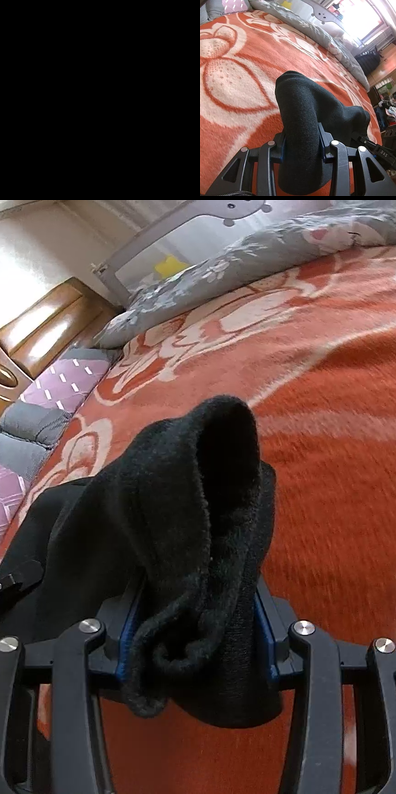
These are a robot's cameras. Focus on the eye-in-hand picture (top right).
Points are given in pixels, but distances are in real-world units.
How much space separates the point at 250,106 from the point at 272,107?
0.054 metres

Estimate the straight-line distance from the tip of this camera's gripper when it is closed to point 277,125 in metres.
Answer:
0.102

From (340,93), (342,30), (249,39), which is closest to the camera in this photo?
(249,39)

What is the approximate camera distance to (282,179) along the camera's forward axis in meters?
0.068

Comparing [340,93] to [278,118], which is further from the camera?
[340,93]

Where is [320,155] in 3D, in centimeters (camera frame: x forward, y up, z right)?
(7.7, -5.7, 2.1)

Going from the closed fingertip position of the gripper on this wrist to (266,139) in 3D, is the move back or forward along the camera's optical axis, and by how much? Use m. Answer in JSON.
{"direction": "forward", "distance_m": 0.048}

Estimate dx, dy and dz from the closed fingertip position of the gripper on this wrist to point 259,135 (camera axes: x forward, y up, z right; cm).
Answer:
(4.5, -3.9, -8.9)

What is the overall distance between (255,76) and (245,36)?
25.4 centimetres

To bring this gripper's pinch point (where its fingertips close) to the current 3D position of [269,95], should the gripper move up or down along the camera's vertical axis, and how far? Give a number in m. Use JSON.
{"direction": "up", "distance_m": 0.047}

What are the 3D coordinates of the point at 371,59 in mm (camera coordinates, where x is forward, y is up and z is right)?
(1570, 958, 1753)

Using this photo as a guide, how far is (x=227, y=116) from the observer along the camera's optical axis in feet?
0.507

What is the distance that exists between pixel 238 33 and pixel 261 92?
0.351 meters

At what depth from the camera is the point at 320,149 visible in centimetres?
7.9

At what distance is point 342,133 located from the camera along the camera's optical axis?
0.437ft

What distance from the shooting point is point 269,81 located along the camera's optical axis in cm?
26.8

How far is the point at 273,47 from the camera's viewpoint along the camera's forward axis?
370 millimetres

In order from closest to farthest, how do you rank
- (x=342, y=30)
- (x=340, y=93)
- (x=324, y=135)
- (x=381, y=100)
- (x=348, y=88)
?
1. (x=324, y=135)
2. (x=340, y=93)
3. (x=348, y=88)
4. (x=342, y=30)
5. (x=381, y=100)

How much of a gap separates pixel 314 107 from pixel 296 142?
0.049m

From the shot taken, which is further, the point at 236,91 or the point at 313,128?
the point at 236,91

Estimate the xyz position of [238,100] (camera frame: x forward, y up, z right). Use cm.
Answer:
(18.8, -0.4, -14.2)

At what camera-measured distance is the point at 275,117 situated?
220mm

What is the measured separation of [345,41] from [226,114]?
5.862 ft

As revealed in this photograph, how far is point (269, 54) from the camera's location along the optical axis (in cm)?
32.7

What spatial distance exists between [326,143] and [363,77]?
1.239m

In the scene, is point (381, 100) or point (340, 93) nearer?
point (340, 93)

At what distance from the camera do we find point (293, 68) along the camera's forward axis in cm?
36.5
